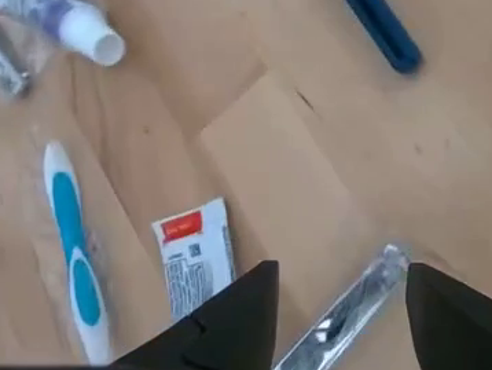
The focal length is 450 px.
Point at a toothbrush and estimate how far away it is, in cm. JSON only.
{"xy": [73, 249], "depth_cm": 20.2}
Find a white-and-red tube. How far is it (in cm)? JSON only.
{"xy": [191, 262], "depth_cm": 18.0}
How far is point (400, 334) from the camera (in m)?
0.156
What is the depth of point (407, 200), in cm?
15.6
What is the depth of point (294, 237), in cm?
17.1
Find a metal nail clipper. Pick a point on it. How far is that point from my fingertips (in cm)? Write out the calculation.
Where the fingertips would meet: at (353, 278), depth ≈ 10.9 cm
Metal nail clipper: at (333, 322), depth ≈ 16.3 cm
Forward = object depth − fingertip depth = 16.3 − 10.9 = 5.4 cm
Right of the fingertips ≈ -0.2 cm
Down from the fingertips ≈ 2.5 cm
Distance = √(forward² + right² + down²) = √(5.4² + (-0.2)² + 2.5²) = 6.0 cm
